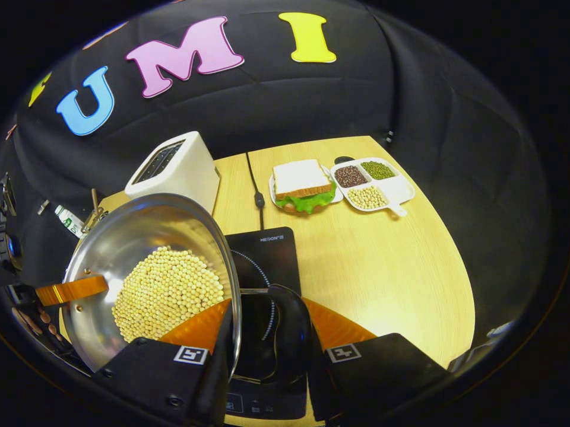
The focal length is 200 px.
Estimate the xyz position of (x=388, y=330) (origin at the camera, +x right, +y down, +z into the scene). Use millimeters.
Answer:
(153, 184, 193)

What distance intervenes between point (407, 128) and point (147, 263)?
1001 mm

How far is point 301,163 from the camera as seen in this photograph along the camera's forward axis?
16.36 inches

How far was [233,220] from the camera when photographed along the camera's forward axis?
39.4 centimetres

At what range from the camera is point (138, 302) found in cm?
16.4

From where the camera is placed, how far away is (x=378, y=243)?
11.71 inches

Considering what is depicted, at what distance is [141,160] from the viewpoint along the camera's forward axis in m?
0.627

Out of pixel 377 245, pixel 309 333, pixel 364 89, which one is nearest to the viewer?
pixel 309 333

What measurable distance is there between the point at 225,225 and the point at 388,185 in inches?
13.95

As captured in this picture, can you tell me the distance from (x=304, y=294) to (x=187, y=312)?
16.8 centimetres

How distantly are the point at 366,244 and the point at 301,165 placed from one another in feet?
0.748

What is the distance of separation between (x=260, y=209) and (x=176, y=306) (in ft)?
0.882

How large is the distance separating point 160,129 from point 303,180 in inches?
24.49

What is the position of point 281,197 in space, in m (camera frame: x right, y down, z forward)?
(-0.007, -0.034, 0.359)

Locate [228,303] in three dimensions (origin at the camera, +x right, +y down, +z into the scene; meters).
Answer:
(-0.038, 0.071, 0.115)

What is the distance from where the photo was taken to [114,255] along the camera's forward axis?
18.4 centimetres

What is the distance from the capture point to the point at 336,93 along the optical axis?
58.5cm

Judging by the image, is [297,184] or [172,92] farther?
[172,92]

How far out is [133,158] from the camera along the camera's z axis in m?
0.606

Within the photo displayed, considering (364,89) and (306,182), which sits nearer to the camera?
(306,182)

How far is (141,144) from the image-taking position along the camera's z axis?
0.577 metres

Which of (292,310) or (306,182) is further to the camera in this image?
(306,182)

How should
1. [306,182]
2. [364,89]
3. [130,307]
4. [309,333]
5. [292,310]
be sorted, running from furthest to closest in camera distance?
[364,89], [306,182], [130,307], [292,310], [309,333]
